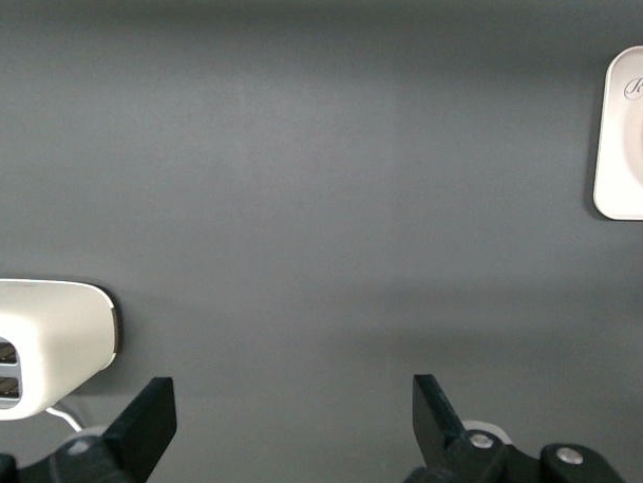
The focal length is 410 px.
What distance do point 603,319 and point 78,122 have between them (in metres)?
0.796

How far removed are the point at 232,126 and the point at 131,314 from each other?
0.317m

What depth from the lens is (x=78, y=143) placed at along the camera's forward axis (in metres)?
0.579

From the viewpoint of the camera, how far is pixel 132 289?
60.4 cm

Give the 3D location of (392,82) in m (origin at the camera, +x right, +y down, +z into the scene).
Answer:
(0.095, -0.212, 0.549)

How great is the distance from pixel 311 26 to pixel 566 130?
36.7 cm

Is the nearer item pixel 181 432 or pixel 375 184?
pixel 375 184

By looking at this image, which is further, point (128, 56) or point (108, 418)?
point (108, 418)

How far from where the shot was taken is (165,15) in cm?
55.1

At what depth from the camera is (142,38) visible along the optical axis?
556 mm

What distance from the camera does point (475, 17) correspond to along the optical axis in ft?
1.749

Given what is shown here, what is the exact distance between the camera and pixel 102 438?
0.369 feet

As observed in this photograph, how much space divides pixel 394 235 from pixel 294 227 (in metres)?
0.141

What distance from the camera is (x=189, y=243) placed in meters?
0.591

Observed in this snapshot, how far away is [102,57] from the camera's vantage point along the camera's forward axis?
562 mm

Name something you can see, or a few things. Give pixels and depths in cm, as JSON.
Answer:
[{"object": "toaster", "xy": [43, 344], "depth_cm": 45.4}]

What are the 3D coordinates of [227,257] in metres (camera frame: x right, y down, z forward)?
(-0.136, 0.023, 0.591)
